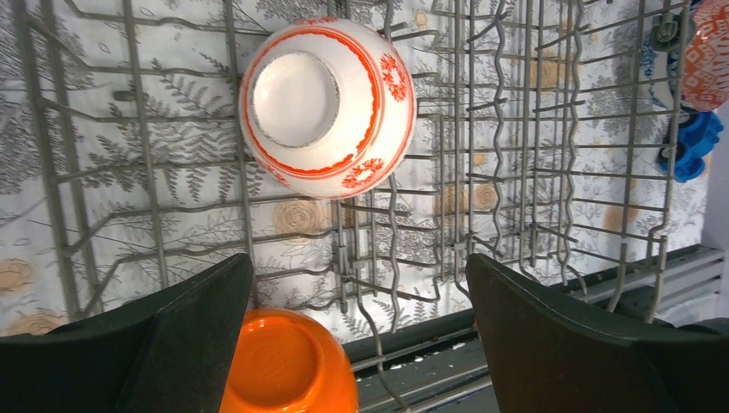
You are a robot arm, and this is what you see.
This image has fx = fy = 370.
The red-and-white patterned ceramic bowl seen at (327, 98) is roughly 10.1 centimetres across.
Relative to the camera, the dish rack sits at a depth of 39.8 centimetres.
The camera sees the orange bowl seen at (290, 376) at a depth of 19.4 centimetres.
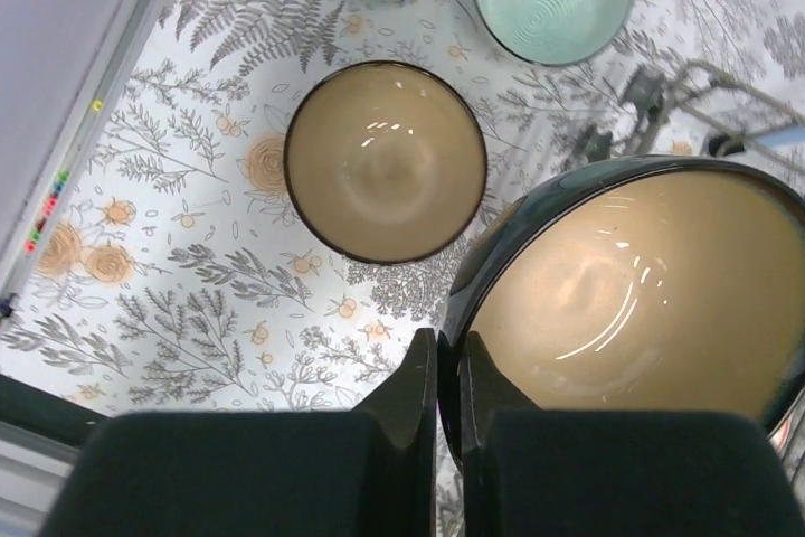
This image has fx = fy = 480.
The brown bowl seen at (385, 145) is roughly 12.3 centimetres across.
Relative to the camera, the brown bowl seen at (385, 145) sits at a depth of 33.7 centimetres.
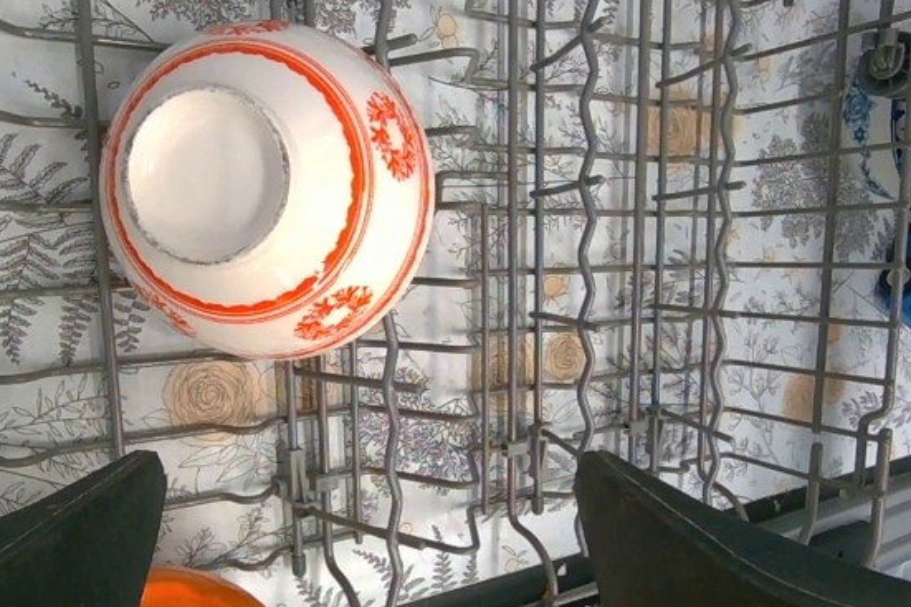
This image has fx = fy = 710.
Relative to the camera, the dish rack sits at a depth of 39.7 centimetres.
